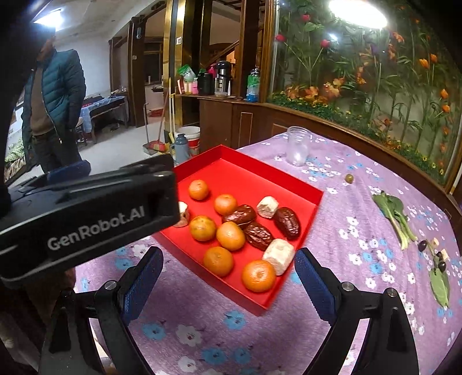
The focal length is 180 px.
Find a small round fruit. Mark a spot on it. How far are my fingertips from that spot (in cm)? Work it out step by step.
Where the fingertips would meet: at (229, 247), depth ≈ 12.9 cm
Small round fruit: at (219, 261), depth ≈ 18.1 cm
Ahead = object depth - fingertip depth = 18.1 - 12.9 = 5.2 cm
Right of the fingertips ≈ -1.1 cm
Down from the fingertips ≈ 3.0 cm
Distance = √(ahead² + right² + down²) = √(5.2² + (-1.1)² + 3.0²) = 6.1 cm
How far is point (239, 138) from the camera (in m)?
1.57
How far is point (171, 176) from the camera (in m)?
0.06
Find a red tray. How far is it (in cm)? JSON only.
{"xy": [228, 171], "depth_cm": 36.1}
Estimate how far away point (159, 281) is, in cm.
18.3
